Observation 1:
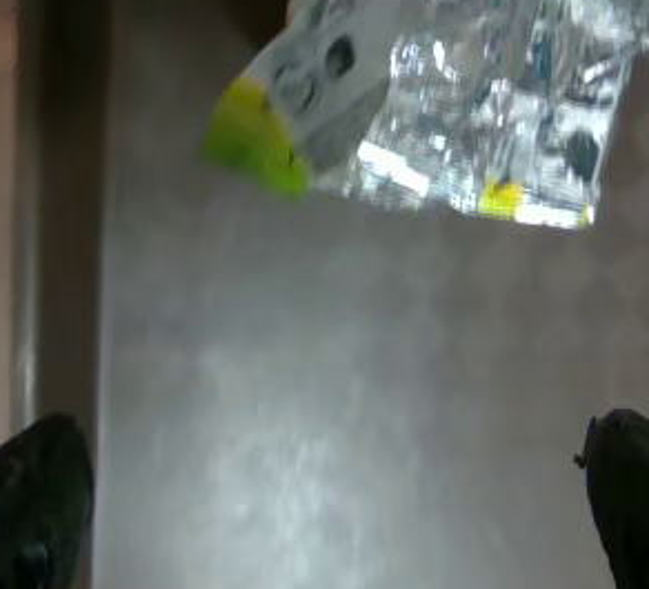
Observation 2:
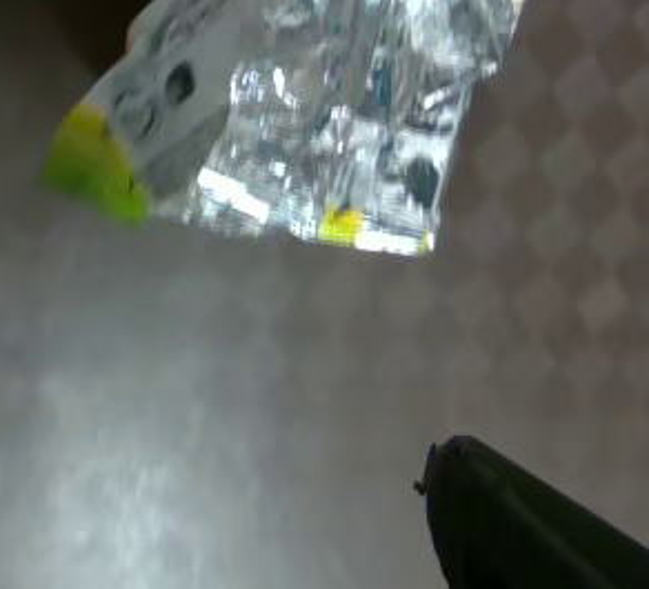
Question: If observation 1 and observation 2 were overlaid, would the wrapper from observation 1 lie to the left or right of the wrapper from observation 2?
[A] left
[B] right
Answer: [B] right

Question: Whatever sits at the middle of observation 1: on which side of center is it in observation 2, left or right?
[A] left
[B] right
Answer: [A] left

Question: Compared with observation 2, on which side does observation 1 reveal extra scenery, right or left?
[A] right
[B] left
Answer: [B] left

